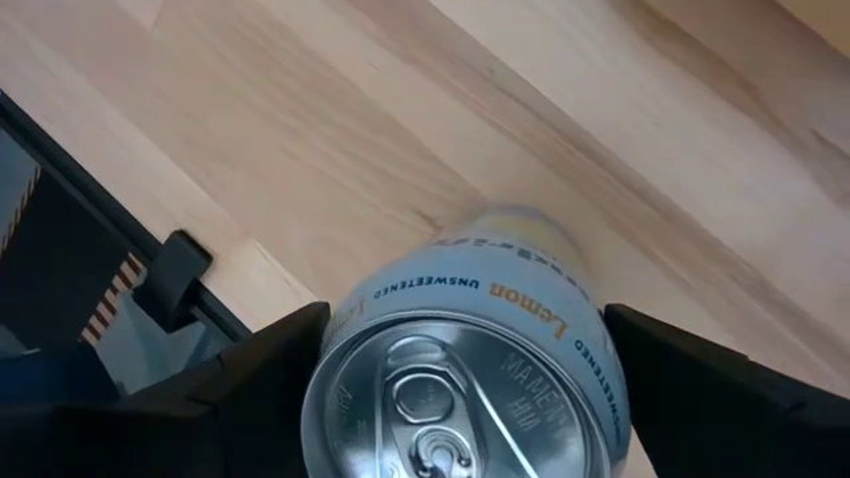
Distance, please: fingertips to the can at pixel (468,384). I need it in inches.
1.4
